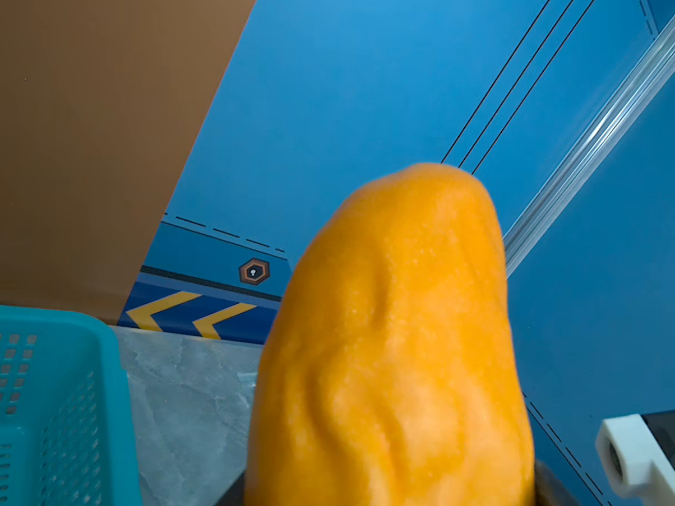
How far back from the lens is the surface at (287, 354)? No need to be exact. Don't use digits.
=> three inches
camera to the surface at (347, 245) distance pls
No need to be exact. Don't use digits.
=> three inches
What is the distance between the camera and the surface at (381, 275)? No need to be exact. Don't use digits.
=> three inches
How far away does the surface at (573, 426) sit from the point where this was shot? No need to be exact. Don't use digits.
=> twenty-three inches
